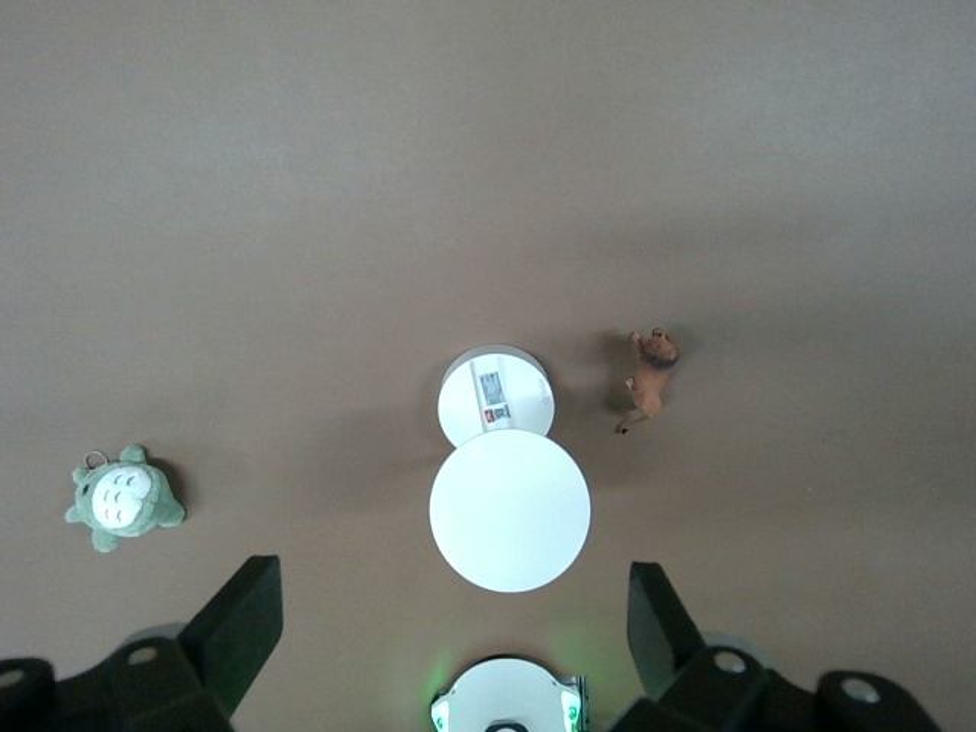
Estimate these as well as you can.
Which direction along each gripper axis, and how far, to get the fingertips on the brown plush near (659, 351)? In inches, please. Right: 6.4 inches, up: 1.9 inches, forward: 15.2 inches
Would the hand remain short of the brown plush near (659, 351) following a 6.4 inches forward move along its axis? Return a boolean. True
